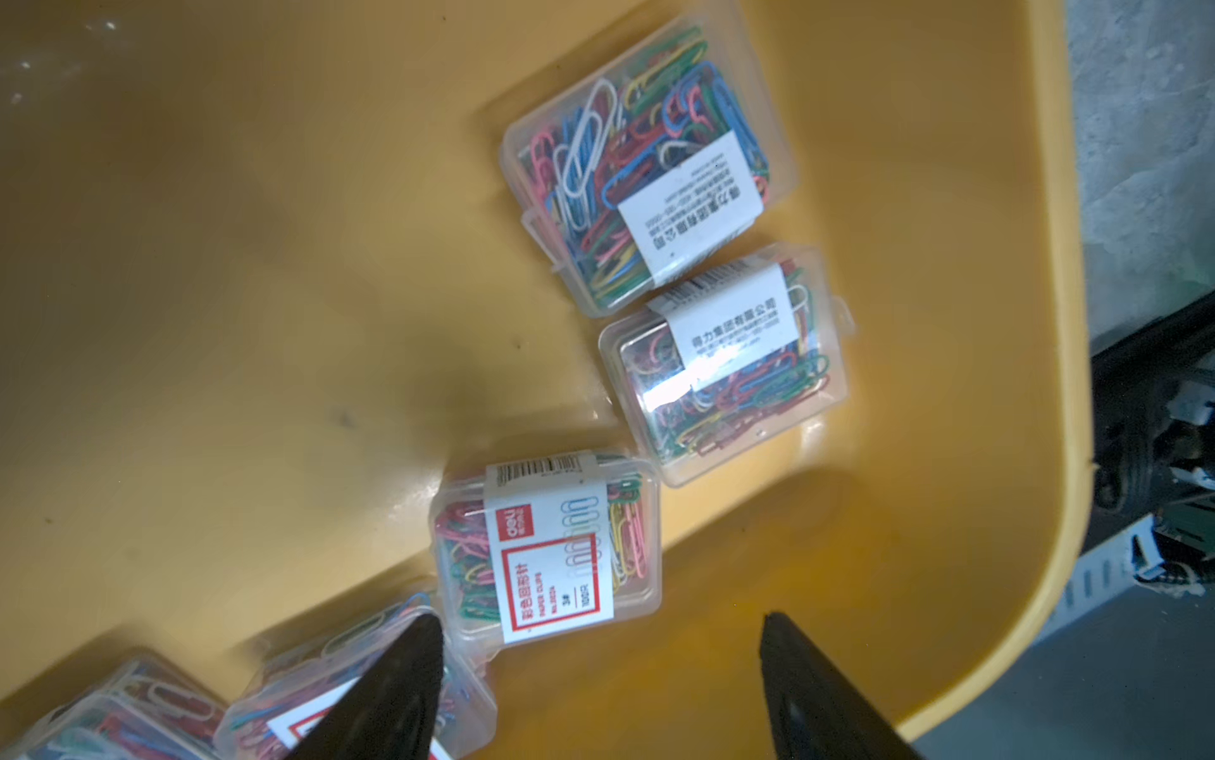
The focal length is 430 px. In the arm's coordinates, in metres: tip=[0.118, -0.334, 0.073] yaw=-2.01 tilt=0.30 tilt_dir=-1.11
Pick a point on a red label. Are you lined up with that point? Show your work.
Red label: at (545, 545)
Where the gripper would land: (579, 541)
Offset right in the image ≈ -0.010 m
Offset up in the image ≈ 0.000 m
Image right, in the arm's axes = (cos(yaw), sin(yaw)) = (cos(-2.01), sin(-2.01)) = (-0.425, -0.905)
Image up, in the arm's axes = (-sin(yaw), cos(yaw)) = (0.905, -0.425)
Move = offset right * image right + offset up * image up = -0.010 * (-0.425, -0.905) + 0.000 * (0.905, -0.425) = (0.004, 0.009) m
New position = tip + move = (0.118, -0.334) + (0.004, 0.009) = (0.122, -0.325) m
Distance to move = sqrt(0.004^2 + 0.009^2) = 0.010 m
Lined up (within 0.02 m)? 0.010 < 0.02, so yes
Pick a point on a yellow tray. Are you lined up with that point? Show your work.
Yellow tray: at (264, 264)
Where the gripper would land: (579, 541)
Offset right in the image ≈ -0.085 m
Offset up in the image ≈ 0.075 m
Image right, in the arm's axes = (cos(yaw), sin(yaw)) = (cos(-2.01), sin(-2.01)) = (-0.425, -0.905)
Image up, in the arm's axes = (-sin(yaw), cos(yaw)) = (0.905, -0.425)
Move = offset right * image right + offset up * image up = -0.085 * (-0.425, -0.905) + 0.075 * (0.905, -0.425) = (0.104, 0.045) m
New position = tip + move = (0.118, -0.334) + (0.104, 0.045) = (0.222, -0.289) m
Distance to move = sqrt(0.104^2 + 0.045^2) = 0.113 m
Lined up (within 0.02 m)? 0.113 >= 0.02, so no
